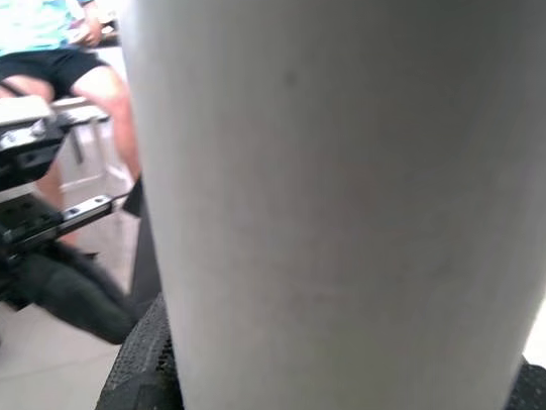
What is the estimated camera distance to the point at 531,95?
0.041 m

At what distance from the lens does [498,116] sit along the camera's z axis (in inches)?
1.60

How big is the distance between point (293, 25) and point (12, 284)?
0.245 meters

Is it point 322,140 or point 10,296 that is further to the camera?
point 10,296

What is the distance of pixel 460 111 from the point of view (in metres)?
0.040

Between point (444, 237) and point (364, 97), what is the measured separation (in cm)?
1.8

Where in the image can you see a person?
[40,40]

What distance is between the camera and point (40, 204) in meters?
0.234

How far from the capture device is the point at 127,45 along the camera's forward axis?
0.161 ft

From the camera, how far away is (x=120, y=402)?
6.0 cm

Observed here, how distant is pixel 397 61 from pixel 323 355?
0.036 meters

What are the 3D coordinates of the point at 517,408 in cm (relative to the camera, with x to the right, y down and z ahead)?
(3.8, 3.2, 6.3)

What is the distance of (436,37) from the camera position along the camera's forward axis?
3.8 cm

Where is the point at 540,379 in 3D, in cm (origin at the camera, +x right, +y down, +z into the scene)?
(4.3, 2.8, 6.6)

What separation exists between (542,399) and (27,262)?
0.788 ft

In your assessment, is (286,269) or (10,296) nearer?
(286,269)

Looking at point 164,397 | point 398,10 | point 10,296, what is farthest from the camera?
point 10,296

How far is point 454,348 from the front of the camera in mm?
53
